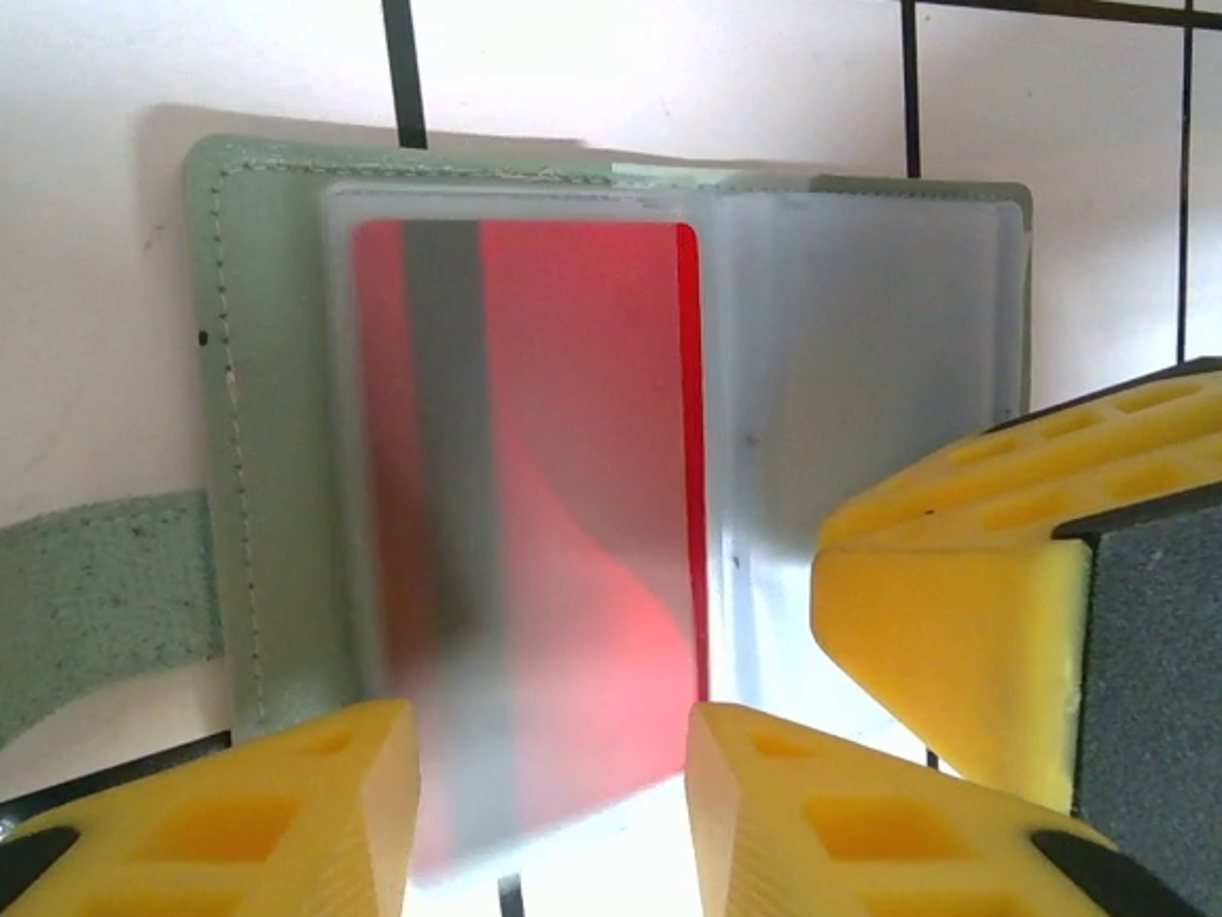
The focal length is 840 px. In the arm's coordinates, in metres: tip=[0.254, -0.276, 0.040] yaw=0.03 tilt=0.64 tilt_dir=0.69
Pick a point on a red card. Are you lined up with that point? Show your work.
Red card: at (566, 473)
Spot straight below the gripper: (456, 667)
Gap right in the picture ≈ 0.017 m
Gap up in the picture ≈ 0.027 m
Picture right, in the arm's axes = (cos(yaw), sin(yaw)) = (cos(0.03), sin(0.03)) = (1.000, 0.030)
Picture up, in the arm's axes = (-sin(yaw), cos(yaw)) = (-0.030, 1.000)
Move = gap right * picture right + gap up * picture up = 0.017 * (1.000, 0.030) + 0.027 * (-0.030, 1.000) = (0.016, 0.028) m
New position = tip + move = (0.254, -0.276) + (0.016, 0.028) = (0.270, -0.248) m
Distance to move = sqrt(0.016^2 + 0.028^2) = 0.032 m
Lined up (within 0.02 m)? 0.032 >= 0.02, so no
